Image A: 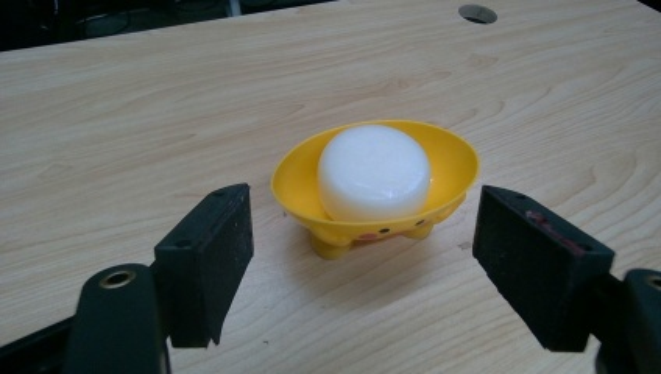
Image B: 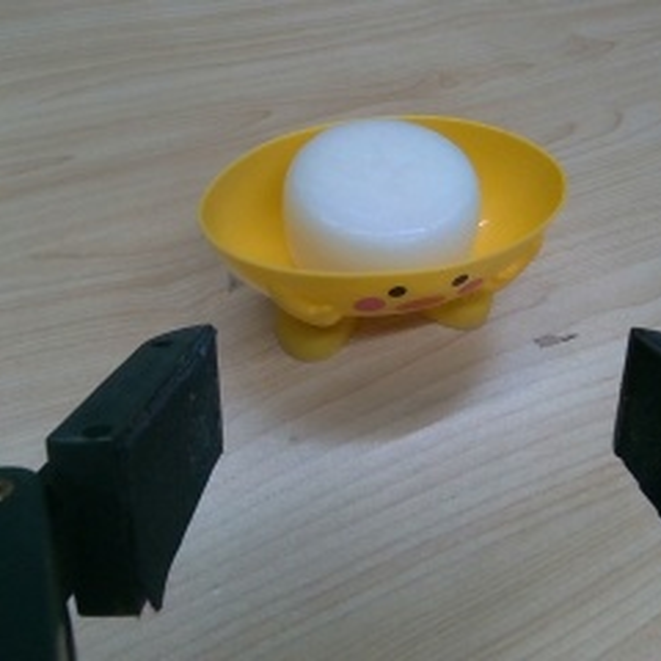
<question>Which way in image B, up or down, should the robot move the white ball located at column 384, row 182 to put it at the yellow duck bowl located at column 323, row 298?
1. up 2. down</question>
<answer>2</answer>
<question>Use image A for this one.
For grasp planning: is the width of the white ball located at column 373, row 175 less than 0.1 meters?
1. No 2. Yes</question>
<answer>2</answer>
